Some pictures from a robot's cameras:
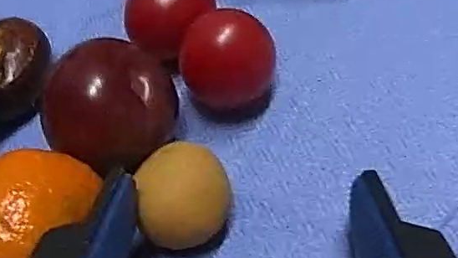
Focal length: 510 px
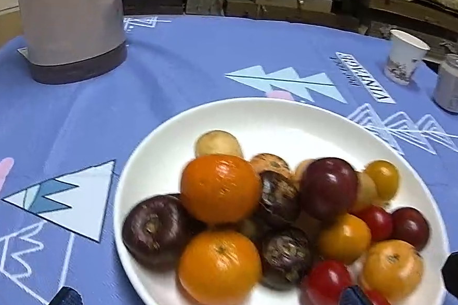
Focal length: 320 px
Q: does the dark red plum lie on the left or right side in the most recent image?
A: right
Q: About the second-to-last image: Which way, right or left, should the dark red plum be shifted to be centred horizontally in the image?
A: right
